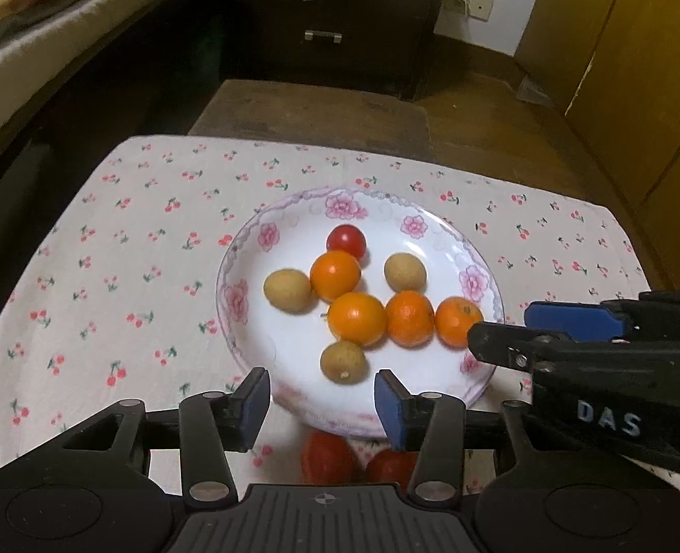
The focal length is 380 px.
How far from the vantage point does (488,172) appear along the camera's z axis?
86.9 cm

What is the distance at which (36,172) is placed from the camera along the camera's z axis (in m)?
0.267

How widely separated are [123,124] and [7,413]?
1.369 feet

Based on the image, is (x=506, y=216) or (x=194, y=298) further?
(x=506, y=216)

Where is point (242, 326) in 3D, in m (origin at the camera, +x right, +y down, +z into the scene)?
(-0.056, 0.029, 0.217)

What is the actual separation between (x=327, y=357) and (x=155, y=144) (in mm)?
291

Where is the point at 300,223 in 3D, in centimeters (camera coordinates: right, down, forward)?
(-2.8, -3.9, 27.7)

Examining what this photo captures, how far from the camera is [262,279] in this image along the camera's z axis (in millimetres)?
251

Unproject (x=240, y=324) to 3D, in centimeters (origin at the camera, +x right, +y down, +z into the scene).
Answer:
(-5.8, 2.8, 21.6)

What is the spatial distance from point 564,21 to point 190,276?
1283 millimetres

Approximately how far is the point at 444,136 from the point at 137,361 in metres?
0.920

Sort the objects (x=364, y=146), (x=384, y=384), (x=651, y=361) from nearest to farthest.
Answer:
(x=651, y=361)
(x=384, y=384)
(x=364, y=146)

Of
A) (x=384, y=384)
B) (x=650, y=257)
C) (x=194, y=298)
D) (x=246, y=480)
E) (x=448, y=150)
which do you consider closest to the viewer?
(x=384, y=384)

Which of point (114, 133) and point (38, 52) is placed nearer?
point (38, 52)

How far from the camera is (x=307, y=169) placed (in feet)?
1.139

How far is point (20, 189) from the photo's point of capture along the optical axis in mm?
245

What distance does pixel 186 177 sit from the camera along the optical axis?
12.63 inches

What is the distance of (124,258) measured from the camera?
0.840 ft

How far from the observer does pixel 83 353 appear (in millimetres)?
206

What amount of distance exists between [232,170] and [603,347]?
0.321 m

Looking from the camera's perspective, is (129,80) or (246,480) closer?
(246,480)

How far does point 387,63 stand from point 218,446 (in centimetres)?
103.6

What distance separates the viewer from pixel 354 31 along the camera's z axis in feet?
2.714
